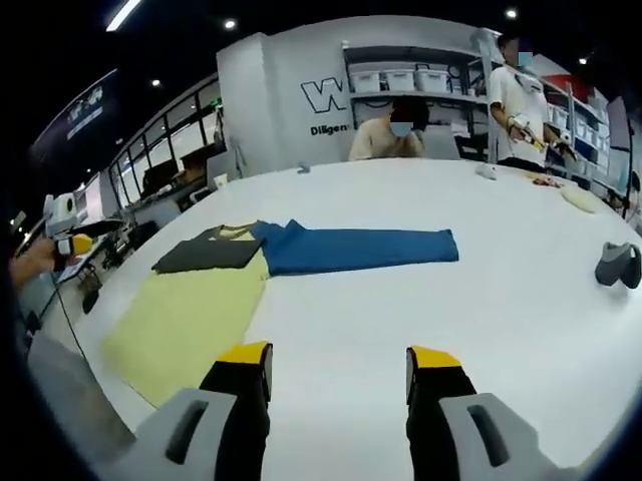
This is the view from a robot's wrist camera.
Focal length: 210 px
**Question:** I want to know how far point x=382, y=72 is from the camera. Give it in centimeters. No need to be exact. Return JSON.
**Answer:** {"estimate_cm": 149}

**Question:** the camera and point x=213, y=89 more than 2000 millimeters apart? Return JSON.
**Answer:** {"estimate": true}

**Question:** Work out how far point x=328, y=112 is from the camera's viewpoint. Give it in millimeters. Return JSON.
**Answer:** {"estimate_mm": 2260}

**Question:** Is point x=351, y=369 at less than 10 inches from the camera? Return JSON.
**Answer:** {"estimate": true}

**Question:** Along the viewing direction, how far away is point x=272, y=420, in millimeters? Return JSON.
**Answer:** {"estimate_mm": 143}

